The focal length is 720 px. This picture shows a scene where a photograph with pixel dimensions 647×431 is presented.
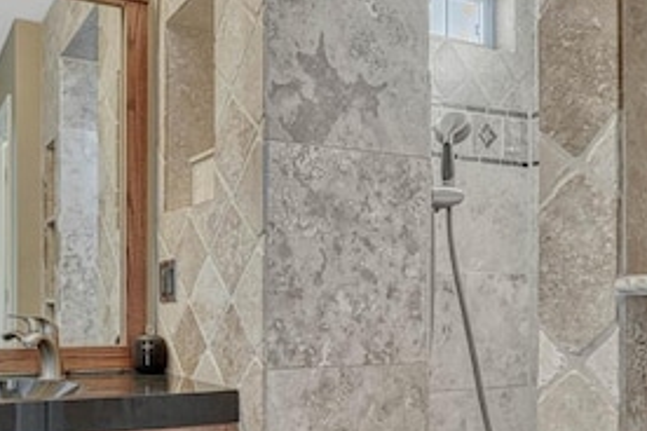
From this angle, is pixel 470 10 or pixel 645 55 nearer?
pixel 645 55

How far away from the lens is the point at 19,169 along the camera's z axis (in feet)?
6.39

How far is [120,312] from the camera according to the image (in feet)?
6.64

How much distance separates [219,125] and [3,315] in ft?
2.58

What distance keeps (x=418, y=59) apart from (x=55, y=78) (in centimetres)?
100

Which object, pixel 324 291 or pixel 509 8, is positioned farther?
pixel 509 8

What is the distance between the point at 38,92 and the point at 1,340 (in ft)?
2.38

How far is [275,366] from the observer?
1524 mm

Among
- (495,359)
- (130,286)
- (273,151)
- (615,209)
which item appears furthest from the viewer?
(495,359)

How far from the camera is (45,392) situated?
1.64 m

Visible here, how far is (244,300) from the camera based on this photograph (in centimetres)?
160

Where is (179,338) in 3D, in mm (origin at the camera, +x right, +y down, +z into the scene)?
(-387, 329, 1881)

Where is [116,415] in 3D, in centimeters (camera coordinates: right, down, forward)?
(-42, 40, 137)

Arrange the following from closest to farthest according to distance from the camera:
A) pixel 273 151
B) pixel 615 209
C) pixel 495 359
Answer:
pixel 615 209, pixel 273 151, pixel 495 359

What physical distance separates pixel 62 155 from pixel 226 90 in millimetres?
613

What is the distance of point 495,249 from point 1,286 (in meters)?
2.01

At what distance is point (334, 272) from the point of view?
1636 mm

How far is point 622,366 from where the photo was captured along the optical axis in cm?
98

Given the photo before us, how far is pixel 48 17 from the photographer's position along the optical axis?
2.03 m

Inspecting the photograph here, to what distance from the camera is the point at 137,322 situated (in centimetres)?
204

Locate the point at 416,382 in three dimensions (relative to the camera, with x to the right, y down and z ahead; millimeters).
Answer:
(210, 398, 1738)

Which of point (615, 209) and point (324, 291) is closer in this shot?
point (615, 209)

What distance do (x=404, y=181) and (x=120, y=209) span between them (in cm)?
83
